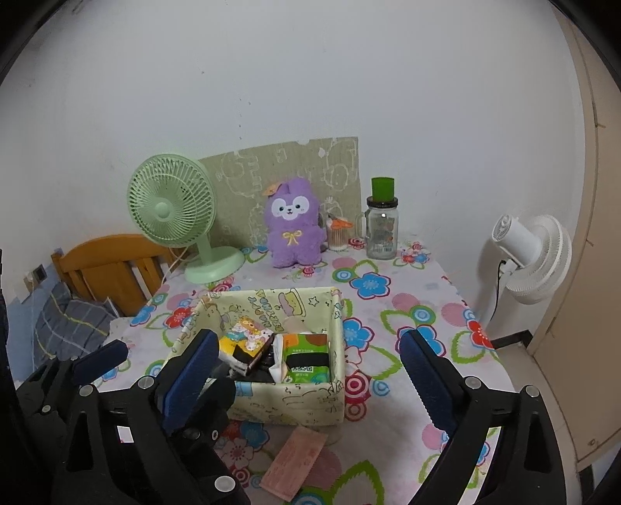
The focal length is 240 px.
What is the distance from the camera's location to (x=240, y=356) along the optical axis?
26.1 centimetres

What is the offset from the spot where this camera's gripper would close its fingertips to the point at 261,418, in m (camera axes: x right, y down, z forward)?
(-0.056, 0.138, 0.101)

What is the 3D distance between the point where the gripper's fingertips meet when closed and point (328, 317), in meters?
0.207

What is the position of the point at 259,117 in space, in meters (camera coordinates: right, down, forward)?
(-0.127, -0.380, 0.518)

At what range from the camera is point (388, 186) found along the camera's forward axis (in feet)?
1.542

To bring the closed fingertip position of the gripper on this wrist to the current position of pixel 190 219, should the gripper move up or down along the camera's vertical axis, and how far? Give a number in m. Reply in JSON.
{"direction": "up", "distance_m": 0.132}

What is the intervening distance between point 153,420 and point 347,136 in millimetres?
635

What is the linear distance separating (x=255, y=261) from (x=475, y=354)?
0.535m

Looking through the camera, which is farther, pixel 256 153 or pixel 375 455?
pixel 256 153

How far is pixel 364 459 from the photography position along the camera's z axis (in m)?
0.191

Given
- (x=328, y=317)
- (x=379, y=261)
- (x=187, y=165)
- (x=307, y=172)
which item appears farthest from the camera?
(x=307, y=172)

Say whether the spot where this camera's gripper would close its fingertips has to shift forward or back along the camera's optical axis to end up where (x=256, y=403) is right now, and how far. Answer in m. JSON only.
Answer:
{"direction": "forward", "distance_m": 0.077}

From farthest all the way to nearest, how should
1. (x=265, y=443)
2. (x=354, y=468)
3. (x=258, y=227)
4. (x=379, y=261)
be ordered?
(x=258, y=227) > (x=379, y=261) > (x=265, y=443) > (x=354, y=468)

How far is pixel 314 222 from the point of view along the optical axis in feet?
1.830

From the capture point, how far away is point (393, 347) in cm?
32.5

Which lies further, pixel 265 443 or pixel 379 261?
pixel 379 261

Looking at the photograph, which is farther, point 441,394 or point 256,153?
point 256,153

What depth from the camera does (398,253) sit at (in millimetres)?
565

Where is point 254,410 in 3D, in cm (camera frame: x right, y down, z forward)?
(-5.7, 15.2, 21.6)

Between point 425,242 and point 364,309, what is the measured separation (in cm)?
40.0

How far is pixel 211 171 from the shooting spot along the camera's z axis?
1.941ft

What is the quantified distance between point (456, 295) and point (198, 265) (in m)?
0.613

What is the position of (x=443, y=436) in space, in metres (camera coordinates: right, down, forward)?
(0.155, 0.196, 0.190)

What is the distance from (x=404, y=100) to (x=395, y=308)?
51.9cm

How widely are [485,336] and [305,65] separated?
2.289 feet

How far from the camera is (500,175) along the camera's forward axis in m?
0.539

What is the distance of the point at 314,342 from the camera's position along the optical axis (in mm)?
264
